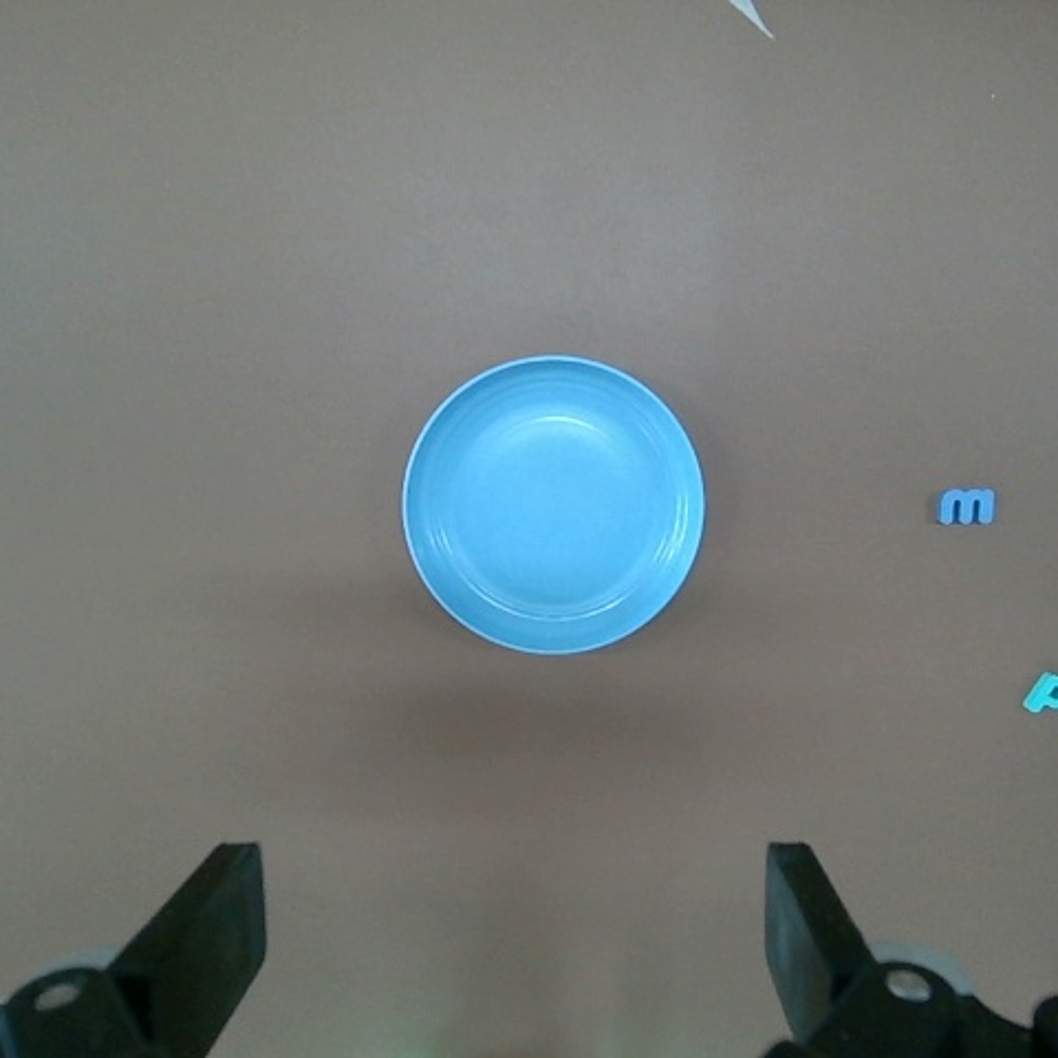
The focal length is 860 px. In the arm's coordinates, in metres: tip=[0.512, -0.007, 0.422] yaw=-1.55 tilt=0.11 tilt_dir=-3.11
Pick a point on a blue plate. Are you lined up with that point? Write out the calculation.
Blue plate: at (552, 486)
Spot straight below the gripper: (554, 506)
Error right in the image ≈ -0.002 m
Error up in the image ≈ 0.014 m
Image right, in the arm's axes = (cos(yaw), sin(yaw)) = (cos(-1.55), sin(-1.55)) = (0.021, -1.000)
Image up, in the arm's axes = (-sin(yaw), cos(yaw)) = (1.000, 0.021)
Move = error right × image right + error up × image up = -0.002 × (0.021, -1.000) + 0.014 × (1.000, 0.021) = (0.014, 0.002) m
Goal = tip + move = (0.512, -0.007) + (0.014, 0.002) = (0.526, -0.005) m
Length of the move = √(0.014² + 0.002²) = 0.014 m
Lined up (within 0.02 m)? 0.014 < 0.02, so yes
